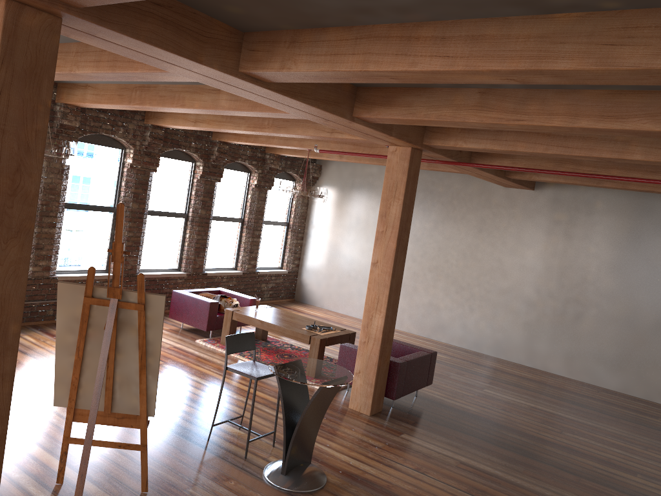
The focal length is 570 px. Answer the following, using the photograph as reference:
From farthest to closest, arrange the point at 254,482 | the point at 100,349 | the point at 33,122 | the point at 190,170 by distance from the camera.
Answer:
the point at 190,170 → the point at 254,482 → the point at 100,349 → the point at 33,122

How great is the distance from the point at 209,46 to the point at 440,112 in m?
1.94

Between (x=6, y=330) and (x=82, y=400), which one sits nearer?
(x=6, y=330)

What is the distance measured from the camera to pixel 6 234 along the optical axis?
2910mm

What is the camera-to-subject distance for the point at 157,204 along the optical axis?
32.1 feet

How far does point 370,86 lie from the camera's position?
4984 mm

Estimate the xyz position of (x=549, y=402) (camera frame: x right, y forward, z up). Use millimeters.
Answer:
(3111, 8117, -2560)

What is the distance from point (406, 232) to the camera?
6.58 metres

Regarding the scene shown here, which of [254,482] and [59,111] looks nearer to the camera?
[254,482]

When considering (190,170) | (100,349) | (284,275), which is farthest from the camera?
(284,275)

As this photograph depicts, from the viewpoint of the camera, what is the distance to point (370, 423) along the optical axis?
627cm

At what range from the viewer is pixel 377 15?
314 centimetres

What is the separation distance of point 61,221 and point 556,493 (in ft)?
23.4

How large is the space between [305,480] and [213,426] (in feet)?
3.54

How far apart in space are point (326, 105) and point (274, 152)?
667 cm

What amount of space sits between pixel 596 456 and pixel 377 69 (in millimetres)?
5339

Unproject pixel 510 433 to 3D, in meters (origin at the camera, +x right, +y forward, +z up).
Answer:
(2.09, 6.65, -2.46)

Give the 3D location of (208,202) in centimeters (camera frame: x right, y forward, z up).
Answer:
(-223, 1048, 35)

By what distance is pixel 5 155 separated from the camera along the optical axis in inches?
112

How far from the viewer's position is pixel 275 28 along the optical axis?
3679 millimetres

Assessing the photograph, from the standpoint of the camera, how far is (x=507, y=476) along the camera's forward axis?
5461 mm

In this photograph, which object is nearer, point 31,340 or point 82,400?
point 82,400

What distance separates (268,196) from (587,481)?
8.14 meters
